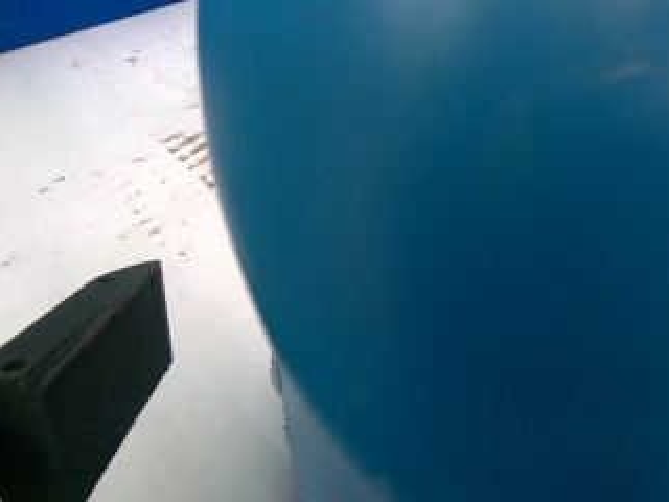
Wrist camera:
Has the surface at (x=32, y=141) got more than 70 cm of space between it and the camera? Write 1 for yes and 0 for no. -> 0
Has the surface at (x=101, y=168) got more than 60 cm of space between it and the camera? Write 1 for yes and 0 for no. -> 0
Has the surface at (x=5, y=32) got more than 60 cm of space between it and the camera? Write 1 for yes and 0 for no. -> 0
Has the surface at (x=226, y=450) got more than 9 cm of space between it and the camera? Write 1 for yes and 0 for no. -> 1
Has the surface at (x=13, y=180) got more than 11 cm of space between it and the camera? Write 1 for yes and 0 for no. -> 1
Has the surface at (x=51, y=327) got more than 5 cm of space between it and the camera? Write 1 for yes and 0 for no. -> 1
